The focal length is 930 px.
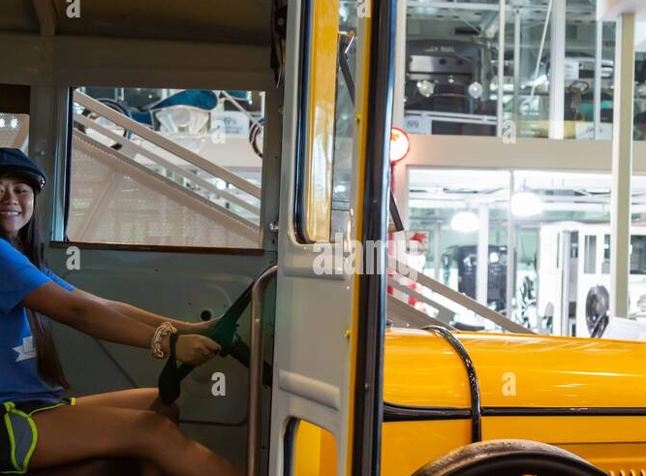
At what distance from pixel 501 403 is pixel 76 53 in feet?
10.4

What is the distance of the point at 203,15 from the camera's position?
4.28 meters

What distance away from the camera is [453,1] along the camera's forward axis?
47.0 feet

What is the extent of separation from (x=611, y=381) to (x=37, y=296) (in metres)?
1.96

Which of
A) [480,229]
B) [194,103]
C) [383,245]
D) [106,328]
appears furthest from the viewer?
[480,229]

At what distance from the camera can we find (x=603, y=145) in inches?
508

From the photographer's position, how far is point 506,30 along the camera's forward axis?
567 inches

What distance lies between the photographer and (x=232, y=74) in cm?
449

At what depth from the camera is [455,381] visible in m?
2.29

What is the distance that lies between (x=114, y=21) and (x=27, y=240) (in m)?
1.22

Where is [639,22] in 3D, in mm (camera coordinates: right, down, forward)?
(3741, -2530, 10973)

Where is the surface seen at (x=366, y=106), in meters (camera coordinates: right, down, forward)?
(0.08, -0.23, 1.68)

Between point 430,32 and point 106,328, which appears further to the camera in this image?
point 430,32

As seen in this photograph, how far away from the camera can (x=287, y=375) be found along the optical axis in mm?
2077

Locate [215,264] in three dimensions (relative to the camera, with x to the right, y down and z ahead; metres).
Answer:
(-0.55, 0.14, 4.77)

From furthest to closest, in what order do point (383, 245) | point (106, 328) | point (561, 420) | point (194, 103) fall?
point (194, 103) → point (106, 328) → point (561, 420) → point (383, 245)

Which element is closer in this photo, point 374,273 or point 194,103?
point 374,273

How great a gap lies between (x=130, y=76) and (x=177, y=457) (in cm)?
212

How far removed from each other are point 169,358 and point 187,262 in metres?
1.65

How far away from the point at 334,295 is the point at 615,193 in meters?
9.58

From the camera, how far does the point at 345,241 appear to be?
6.10ft

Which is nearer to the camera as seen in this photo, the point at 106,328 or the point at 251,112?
the point at 106,328

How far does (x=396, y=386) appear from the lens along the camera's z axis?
224cm
